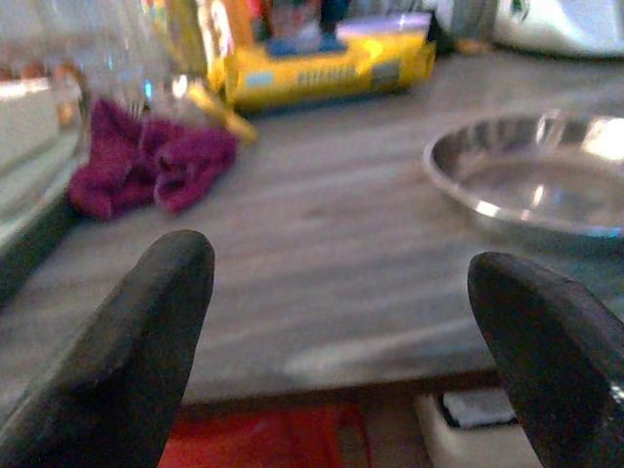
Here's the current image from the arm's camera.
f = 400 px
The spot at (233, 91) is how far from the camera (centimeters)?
40.7 cm or so.
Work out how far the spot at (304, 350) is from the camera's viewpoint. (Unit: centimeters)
16.6 cm or so.
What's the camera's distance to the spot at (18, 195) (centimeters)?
The spot at (18, 195) sits about 27.8 cm away.
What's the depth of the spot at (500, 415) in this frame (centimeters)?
Its depth is about 60.8 cm.
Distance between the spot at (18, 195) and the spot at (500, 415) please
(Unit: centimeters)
Around 68.0 cm.
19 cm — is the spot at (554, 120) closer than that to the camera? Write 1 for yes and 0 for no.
0
